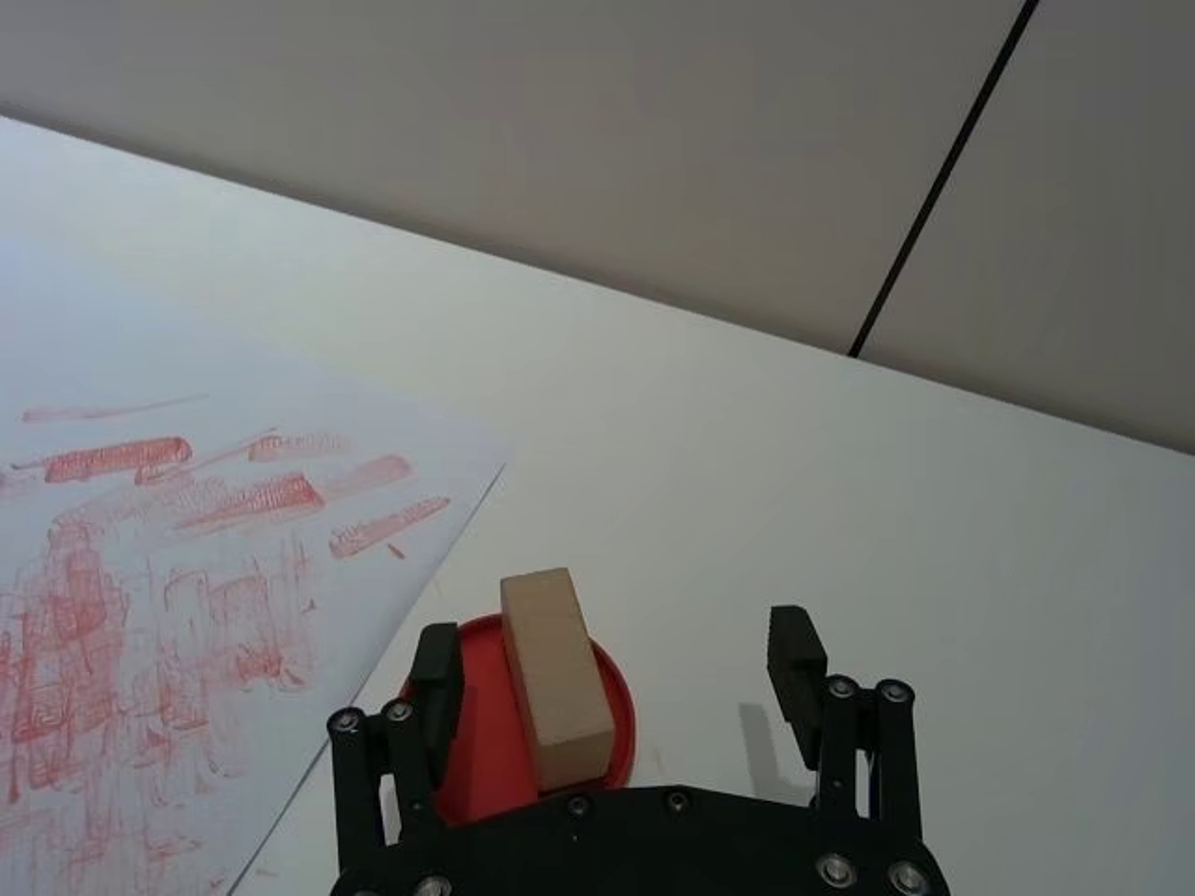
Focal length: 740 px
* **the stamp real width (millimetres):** 19
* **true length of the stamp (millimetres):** 52
